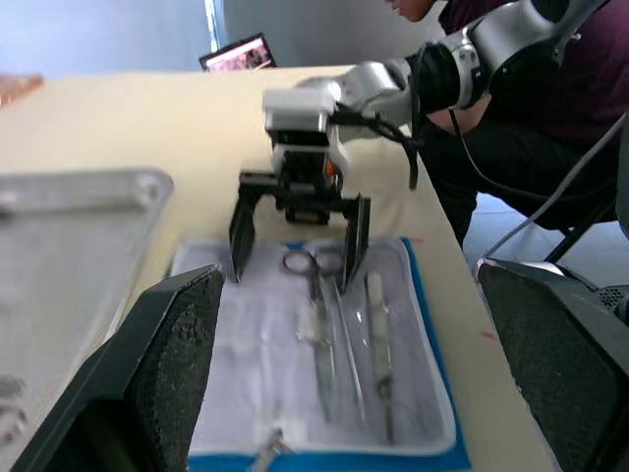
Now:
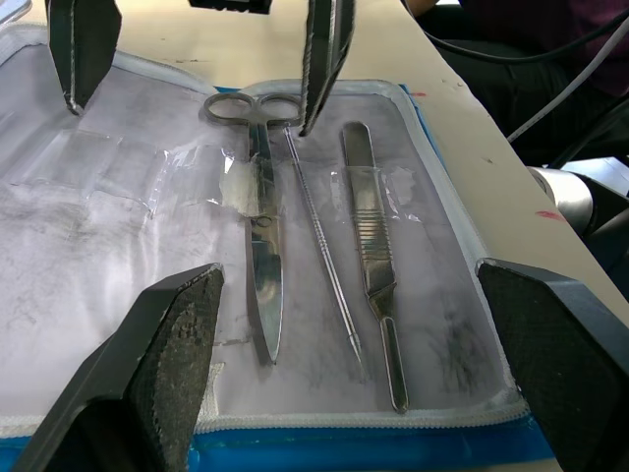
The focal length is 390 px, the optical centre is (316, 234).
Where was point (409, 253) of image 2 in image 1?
[400, 362]
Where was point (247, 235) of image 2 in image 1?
[314, 352]
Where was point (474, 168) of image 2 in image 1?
[447, 300]
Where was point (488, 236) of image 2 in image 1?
[449, 348]
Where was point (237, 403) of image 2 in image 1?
[315, 440]
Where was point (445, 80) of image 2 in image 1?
[437, 225]
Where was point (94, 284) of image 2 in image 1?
[243, 381]
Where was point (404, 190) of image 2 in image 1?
[400, 321]
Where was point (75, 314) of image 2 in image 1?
[237, 396]
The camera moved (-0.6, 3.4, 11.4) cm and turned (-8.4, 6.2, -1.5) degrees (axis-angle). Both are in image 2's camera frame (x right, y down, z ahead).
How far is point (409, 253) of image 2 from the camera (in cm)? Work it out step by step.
Same point in image 1: (400, 362)
Lens distortion: small
Corrected for the turn = (400, 362) rotated by (8.4, -6.2, 1.5) degrees = (352, 301)
Shift in x = 352 − 409 = -57 px
Pixels from centre = 352 − 316 = 36 px
Depth = (focal length × move right − pixels from centre × move ahead) ÷ shift = (390 × (-0.6) − 36 × 11.4) ÷ (-57) = (-234 − 410.4) ÷ (-57) = -644.4 ÷ (-57) = 11.3 cm
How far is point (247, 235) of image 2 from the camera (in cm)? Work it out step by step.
Same point in image 1: (314, 352)
Lens distortion: small
Corrected for the turn = (314, 352) rotated by (8.4, -6.2, 1.5) degrees = (270, 292)
Shift in y = 292 − 235 = 57 px
Pixels from centre = 292 − 234 = 58 px
Depth = (focal length × move down − pixels from centre × move ahead) ÷ shift = (390 × 3.4 − 58 × 11.4) ÷ 57 = (1326 − 661.2) ÷ 57 = 664.8 ÷ 57 = 11.7 cm
